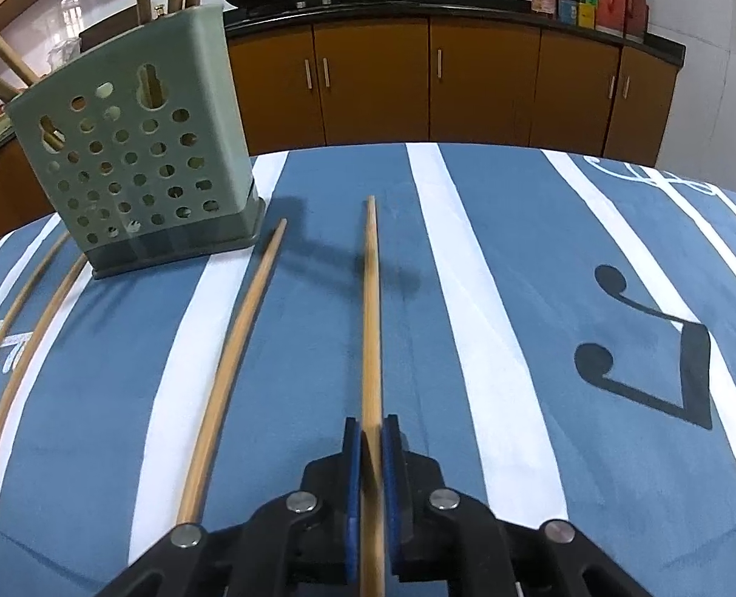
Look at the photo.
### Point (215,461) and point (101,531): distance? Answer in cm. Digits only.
6.2

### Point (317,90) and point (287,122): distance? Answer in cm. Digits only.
15.5

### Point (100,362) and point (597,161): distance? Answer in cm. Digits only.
43.7

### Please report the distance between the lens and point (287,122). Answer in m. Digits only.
1.193

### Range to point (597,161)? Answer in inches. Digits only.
12.1

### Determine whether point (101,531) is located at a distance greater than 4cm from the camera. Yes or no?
yes

